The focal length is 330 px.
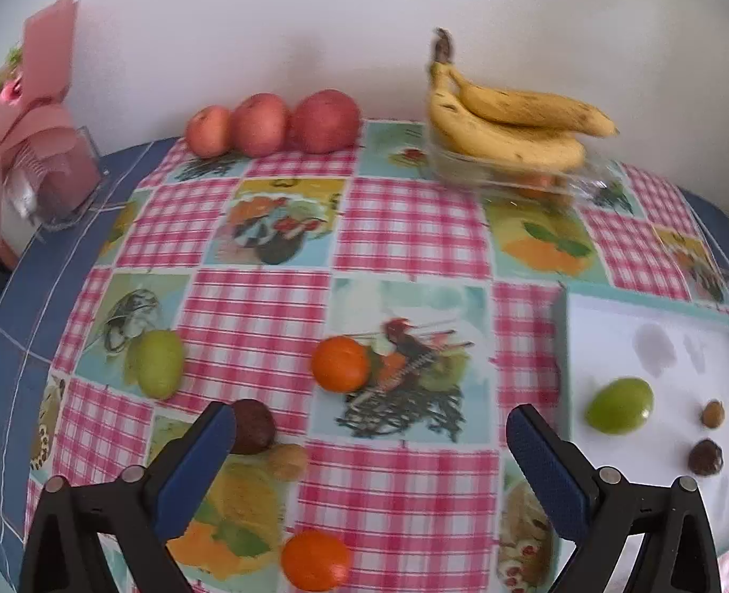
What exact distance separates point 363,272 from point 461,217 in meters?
0.104

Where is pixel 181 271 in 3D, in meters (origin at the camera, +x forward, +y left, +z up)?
(0.260, 0.164, 0.024)

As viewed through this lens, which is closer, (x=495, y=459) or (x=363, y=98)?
(x=495, y=459)

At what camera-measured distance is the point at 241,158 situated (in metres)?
0.352

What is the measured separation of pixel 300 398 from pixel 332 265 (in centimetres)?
10.4

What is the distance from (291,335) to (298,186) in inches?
6.30

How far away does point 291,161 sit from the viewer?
340mm

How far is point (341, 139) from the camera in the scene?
32.1 cm

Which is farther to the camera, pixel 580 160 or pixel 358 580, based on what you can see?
pixel 580 160

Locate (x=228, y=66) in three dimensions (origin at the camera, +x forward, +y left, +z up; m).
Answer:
(0.328, 0.181, 0.307)

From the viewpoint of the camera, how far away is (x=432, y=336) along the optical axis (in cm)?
22.0

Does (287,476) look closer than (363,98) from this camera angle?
Yes

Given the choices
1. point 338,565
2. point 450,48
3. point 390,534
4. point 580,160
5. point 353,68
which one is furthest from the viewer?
point 353,68

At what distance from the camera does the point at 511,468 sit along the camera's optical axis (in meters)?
0.169

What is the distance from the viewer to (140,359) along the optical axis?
0.182 meters

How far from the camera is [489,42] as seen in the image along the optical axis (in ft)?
0.892

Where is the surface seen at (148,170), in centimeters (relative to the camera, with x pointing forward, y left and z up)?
(36.9, 31.0, 18.4)

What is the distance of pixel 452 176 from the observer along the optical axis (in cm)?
26.5

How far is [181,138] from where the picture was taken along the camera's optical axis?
406mm

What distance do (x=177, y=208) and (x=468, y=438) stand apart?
345 mm

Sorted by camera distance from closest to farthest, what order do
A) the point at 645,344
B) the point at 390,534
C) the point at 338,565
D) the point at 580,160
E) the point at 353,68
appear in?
1. the point at 338,565
2. the point at 390,534
3. the point at 645,344
4. the point at 580,160
5. the point at 353,68

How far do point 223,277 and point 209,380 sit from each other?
0.290 feet

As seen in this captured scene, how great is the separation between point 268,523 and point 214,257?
21.5 centimetres
